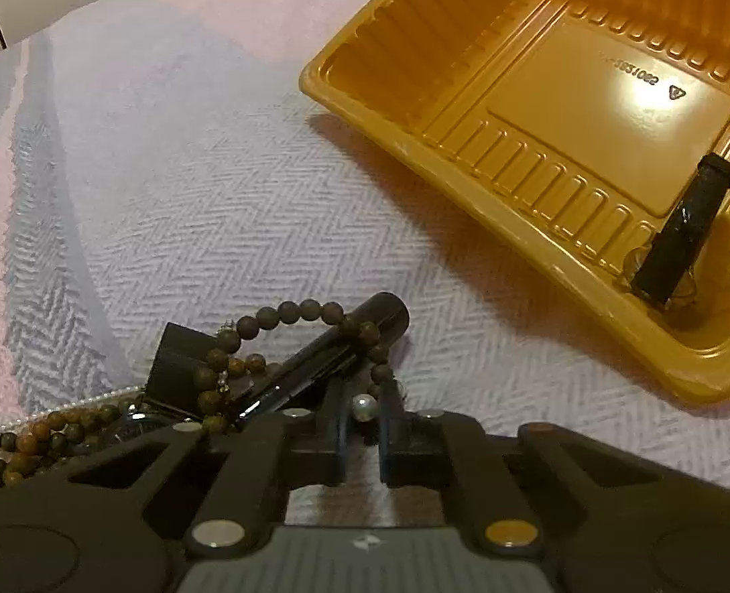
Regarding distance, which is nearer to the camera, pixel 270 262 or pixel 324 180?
pixel 270 262

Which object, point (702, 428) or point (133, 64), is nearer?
point (702, 428)

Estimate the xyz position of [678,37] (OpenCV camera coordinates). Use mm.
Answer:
(184, -148, 220)

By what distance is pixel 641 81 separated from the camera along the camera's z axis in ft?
0.748

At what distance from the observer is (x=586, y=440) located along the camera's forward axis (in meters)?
0.086

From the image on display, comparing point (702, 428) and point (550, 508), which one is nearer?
point (550, 508)

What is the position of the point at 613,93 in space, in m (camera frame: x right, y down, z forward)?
(0.138, -0.111, 0.235)

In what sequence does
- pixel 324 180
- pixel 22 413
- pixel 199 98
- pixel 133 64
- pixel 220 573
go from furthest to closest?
1. pixel 133 64
2. pixel 199 98
3. pixel 324 180
4. pixel 22 413
5. pixel 220 573

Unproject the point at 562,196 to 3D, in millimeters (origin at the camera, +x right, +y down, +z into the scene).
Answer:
(97, -48, 228)

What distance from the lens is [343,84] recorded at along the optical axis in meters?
0.268

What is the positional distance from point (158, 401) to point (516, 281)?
14.4cm

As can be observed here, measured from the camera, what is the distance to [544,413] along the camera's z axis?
145 millimetres

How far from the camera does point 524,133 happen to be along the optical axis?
25.3cm

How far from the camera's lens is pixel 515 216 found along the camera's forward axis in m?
0.171

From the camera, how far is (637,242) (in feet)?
0.657

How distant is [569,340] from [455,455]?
10.3 centimetres

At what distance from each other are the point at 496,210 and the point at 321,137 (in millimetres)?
128

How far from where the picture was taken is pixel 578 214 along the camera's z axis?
221 millimetres

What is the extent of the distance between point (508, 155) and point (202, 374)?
0.192m

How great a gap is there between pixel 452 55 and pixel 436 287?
0.170 metres

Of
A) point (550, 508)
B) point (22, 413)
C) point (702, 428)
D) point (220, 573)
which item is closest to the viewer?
point (220, 573)

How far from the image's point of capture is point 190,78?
1.293 ft

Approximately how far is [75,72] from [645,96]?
591 mm
